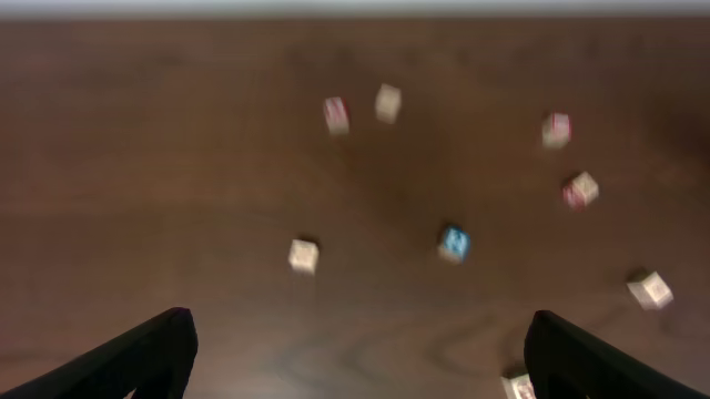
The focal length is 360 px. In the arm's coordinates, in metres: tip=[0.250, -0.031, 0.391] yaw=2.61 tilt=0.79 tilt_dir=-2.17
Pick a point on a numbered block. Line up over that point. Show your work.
Numbered block: at (455, 244)
Going straight down, the gripper lands at: (334, 325)
Error right in the image: about 0.157 m
Error up in the image: about 0.105 m
Image right, in the arm's axes = (cos(yaw), sin(yaw)) = (cos(2.61), sin(2.61)) = (-0.862, 0.507)
Image up, in the arm's axes = (-sin(yaw), cos(yaw)) = (-0.507, -0.862)
Move = error right * image right + error up * image up = 0.157 * (-0.862, 0.507) + 0.105 * (-0.507, -0.862) = (-0.189, -0.011) m
Goal = tip + move = (0.250, -0.031) + (-0.189, -0.011) = (0.061, -0.042) m
Length of the move = sqrt((-0.189)^2 + (-0.011)^2) = 0.189 m
Lined up to begin with (within 0.02 m)? 0.189 >= 0.02, so no
